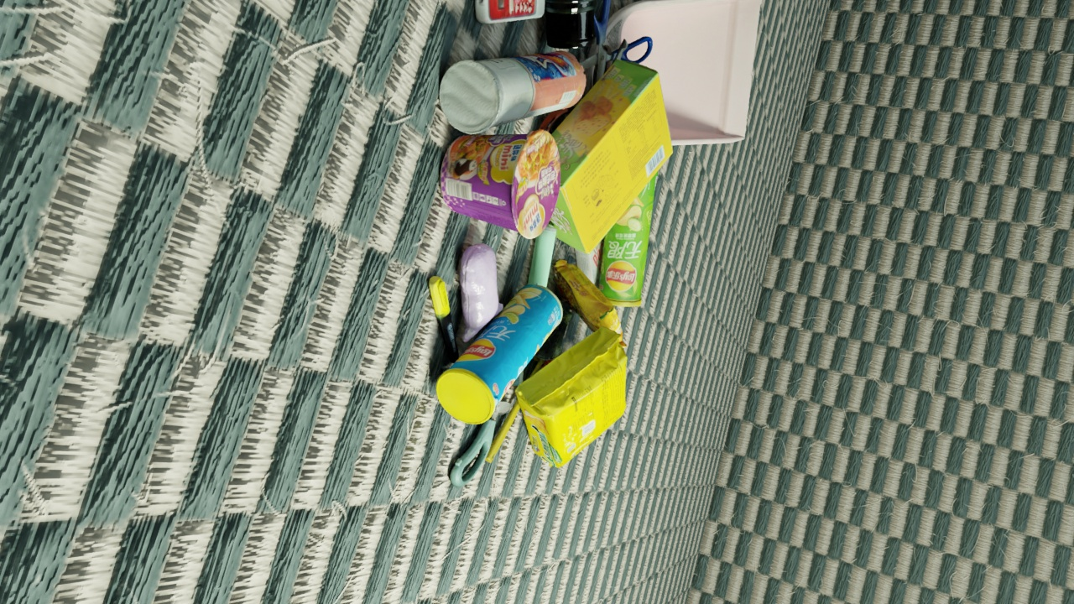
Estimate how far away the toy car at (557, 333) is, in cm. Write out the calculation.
Opposite edges: (565, 302), (535, 360)
Physical size parallel to the image plane ≈ 9.4 cm
Apparent size = √((565 − 535)² + (360 − 302)²) = 65 px
Focal length ≈ 770 px
Distance = focal length × physical size / apparent size = 770 × 9.4 / 65 = 111.4 cm
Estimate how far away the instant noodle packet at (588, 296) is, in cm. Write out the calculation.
Opposite edges: (556, 261), (622, 334)
Physical size parallel to the image plane ≈ 14.2 cm
Apparent size = √((622 − 556)² + (334 − 261)²) = 98 px
Distance = focal length × physical size / apparent size = 770 × 14.2 / 98 = 111.6 cm
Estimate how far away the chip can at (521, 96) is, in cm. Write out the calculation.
Opposite edges: (438, 98), (586, 83)
Physical size parallel to the image plane ≈ 16.3 cm
Apparent size = √((586 − 438)² + (98 − 83)²) = 149 px
Distance = focal length × physical size / apparent size = 770 × 16.3 / 149 = 84.2 cm
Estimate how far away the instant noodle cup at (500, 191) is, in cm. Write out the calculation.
Opposite edges: (440, 184), (560, 184)
Physical size parallel to the image plane ≈ 12.7 cm
Apparent size = 560 − 440 = 120 px
Distance = focal length × physical size / apparent size = 770 × 12.7 / 120 = 81.5 cm
